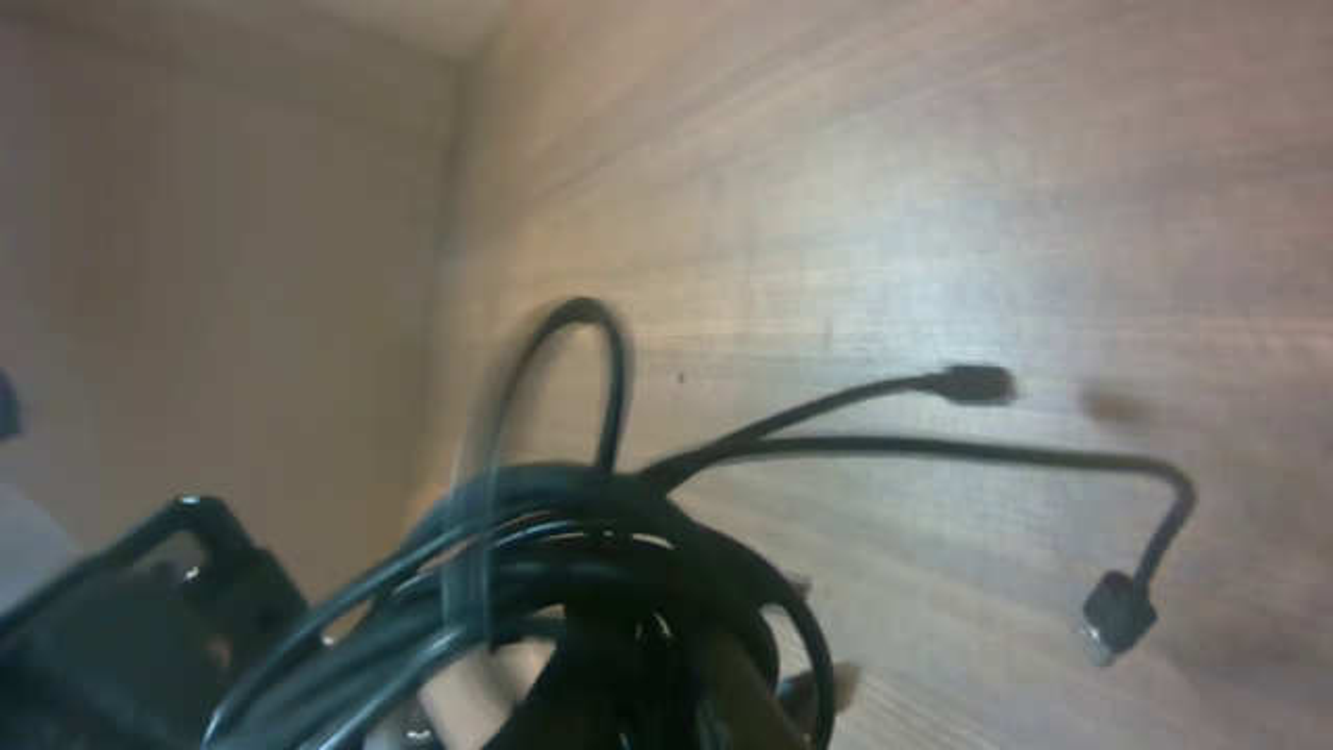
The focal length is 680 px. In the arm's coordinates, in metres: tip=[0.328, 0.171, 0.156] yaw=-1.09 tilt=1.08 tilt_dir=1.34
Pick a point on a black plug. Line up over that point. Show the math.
Black plug: at (1117, 611)
Spot straight below the gripper: (1152, 559)
Gap right in the image ≈ -0.011 m
Gap up in the image ≈ -0.015 m
Image right, in the arm's axes = (cos(yaw), sin(yaw)) = (cos(-1.09), sin(-1.09)) = (0.462, -0.887)
Image up, in the arm's axes = (-sin(yaw), cos(yaw)) = (0.887, 0.462)
Move = gap right × image right + gap up × image up = -0.011 × (0.462, -0.887) + (-0.015) × (0.887, 0.462) = (-0.018, 0.003) m
Goal = tip + move = (0.328, 0.171) + (-0.018, 0.003) = (0.310, 0.174) m
Distance to move = √((-0.018)² + 0.003²) = 0.018 m
Lined up before moving (within 0.02 m)? 0.018 < 0.02, so yes
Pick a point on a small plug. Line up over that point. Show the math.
Small plug: at (969, 384)
Spot straight below the gripper: (1152, 559)
Gap right in the image ≈ -0.052 m
Gap up in the image ≈ 0.058 m
Image right, in the arm's axes = (cos(yaw), sin(yaw)) = (cos(-1.09), sin(-1.09)) = (0.462, -0.887)
Image up, in the arm's axes = (-sin(yaw), cos(yaw)) = (0.887, 0.462)
Move = gap right × image right + gap up × image up = -0.052 × (0.462, -0.887) + 0.058 × (0.887, 0.462) = (0.027, 0.073) m
Goal = tip + move = (0.328, 0.171) + (0.027, 0.073) = (0.355, 0.244) m
Distance to move = √(0.027² + 0.073²) = 0.078 m
Lined up before moving (within 0.02 m)? 0.078 ≥ 0.02, so no
